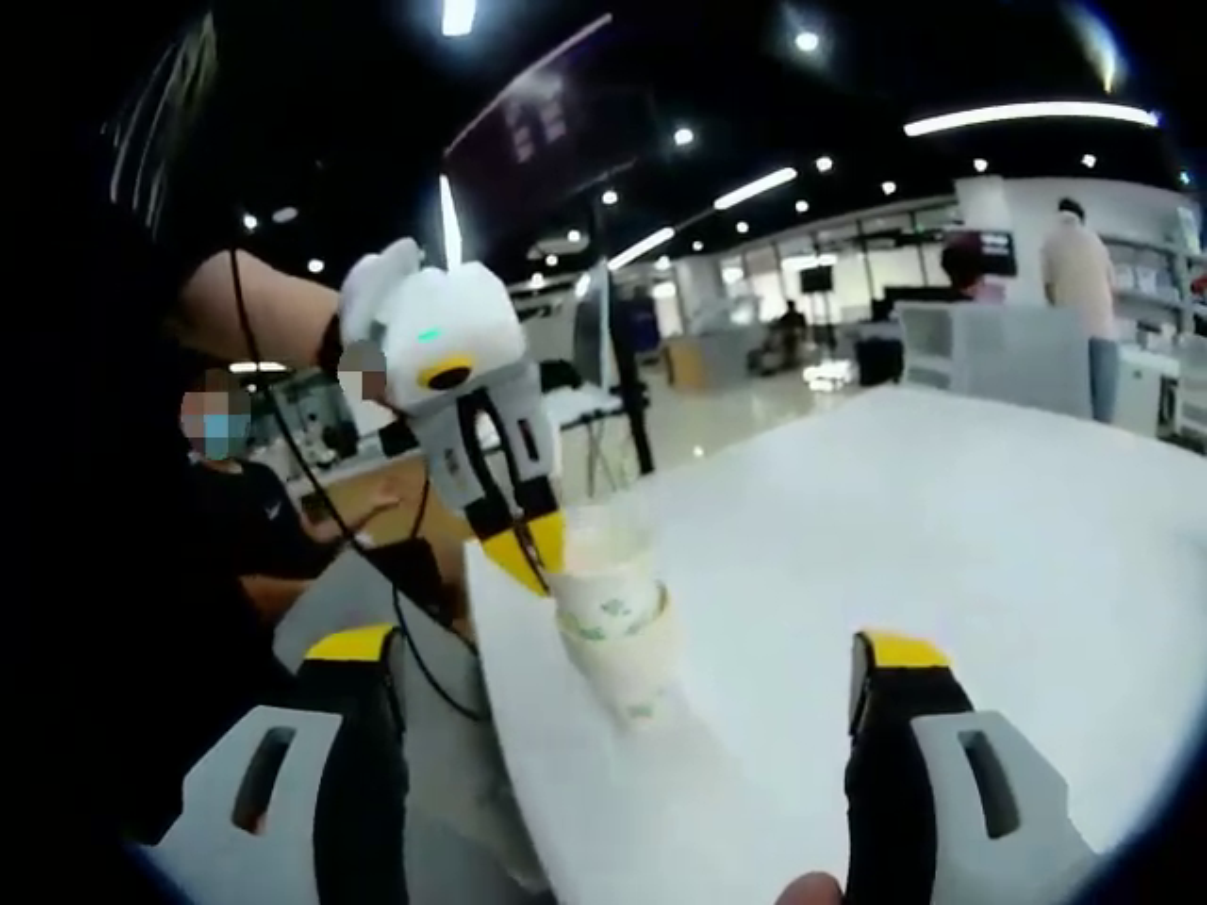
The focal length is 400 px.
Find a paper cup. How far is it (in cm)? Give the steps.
Location: (606, 585)
Opposite edges: (547, 579), (654, 564)
Span in the image = √((654 - 547)² + (579 - 564)²) = 108 px
Real span ≈ 5.9 cm
Depth = focal length · real span / span in the image = 400 · 5.9 / 108 = 21.9 cm
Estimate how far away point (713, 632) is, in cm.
33.7
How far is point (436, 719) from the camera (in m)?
0.25
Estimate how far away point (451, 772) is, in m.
0.21
